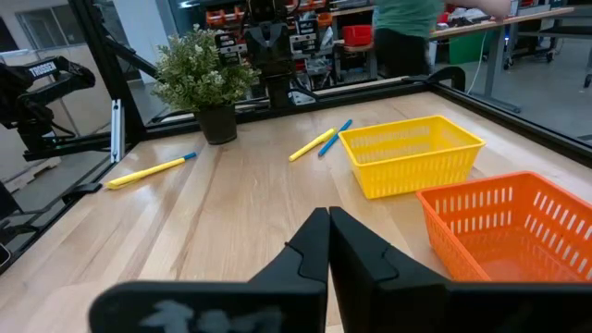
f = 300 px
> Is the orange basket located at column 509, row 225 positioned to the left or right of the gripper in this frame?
Right, judging by the image.
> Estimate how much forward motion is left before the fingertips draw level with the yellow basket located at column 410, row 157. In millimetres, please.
It's 220 millimetres.
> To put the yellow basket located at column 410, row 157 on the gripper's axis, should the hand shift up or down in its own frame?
Move down.
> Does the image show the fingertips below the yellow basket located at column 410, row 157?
Yes.
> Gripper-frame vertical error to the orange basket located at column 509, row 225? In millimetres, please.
The gripper should go 97 millimetres down.
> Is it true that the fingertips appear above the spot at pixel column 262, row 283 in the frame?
Yes.
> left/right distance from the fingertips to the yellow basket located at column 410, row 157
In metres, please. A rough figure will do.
From here, 0.11 metres right.
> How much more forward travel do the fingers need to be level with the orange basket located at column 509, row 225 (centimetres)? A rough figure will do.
15 centimetres.
